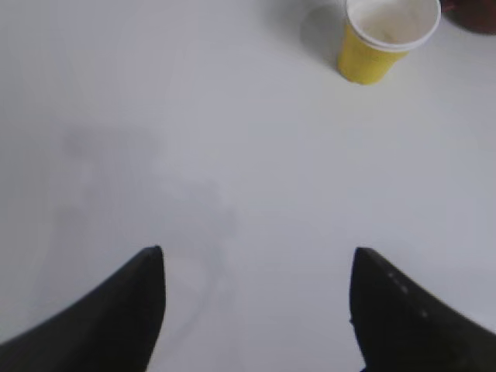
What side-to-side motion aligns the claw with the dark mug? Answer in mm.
right 208
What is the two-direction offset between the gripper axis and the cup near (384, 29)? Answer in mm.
right 110, up 73
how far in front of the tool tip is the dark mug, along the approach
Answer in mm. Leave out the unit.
292
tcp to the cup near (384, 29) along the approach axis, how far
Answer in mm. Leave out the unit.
245
